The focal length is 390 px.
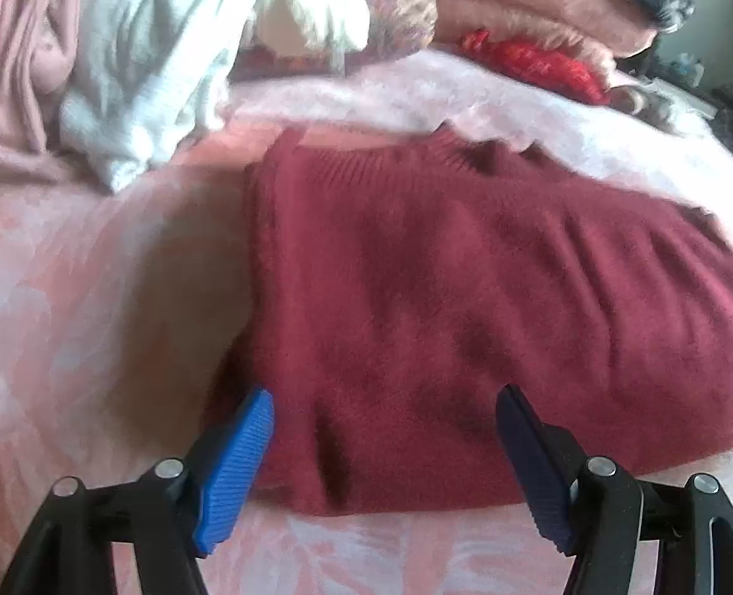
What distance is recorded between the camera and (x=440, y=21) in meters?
0.654

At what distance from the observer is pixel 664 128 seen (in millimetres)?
544

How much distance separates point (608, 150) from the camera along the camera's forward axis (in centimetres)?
44.5

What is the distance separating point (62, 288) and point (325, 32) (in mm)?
355

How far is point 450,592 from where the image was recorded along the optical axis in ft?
0.448

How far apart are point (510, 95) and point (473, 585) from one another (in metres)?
0.620

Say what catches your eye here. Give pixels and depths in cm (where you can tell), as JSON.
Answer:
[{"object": "red patterned fabric", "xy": [538, 62], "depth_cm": 56.9}, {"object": "folded dark-red knitted sweater", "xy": [487, 313], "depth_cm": 21.5}, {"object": "pink floral fleece bedspread", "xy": [37, 332]}]

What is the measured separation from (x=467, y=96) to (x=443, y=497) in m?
0.519

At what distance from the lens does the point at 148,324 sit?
22.3 cm

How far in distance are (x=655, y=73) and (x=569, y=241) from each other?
1.671 meters

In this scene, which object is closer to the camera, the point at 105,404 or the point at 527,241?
the point at 105,404

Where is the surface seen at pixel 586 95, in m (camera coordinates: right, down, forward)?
(0.390, -0.362, 0.551)

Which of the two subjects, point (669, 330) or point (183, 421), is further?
point (669, 330)

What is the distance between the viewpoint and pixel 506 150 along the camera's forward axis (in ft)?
1.130

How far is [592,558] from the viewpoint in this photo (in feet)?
0.152

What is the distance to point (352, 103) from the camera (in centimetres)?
43.0

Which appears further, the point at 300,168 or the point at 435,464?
the point at 300,168

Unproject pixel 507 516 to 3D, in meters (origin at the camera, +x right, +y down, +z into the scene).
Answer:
(0.067, 0.107, 0.160)
